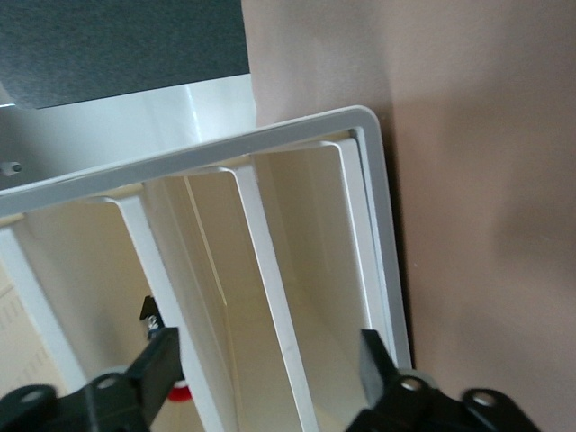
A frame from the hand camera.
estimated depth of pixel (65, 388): 26.7 centimeters
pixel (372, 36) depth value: 20.9 centimeters
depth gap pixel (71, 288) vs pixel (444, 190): 3.5 centimeters
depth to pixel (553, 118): 11.5 centimeters
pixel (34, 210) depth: 18.6 centimeters
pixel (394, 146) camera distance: 21.6 centimeters
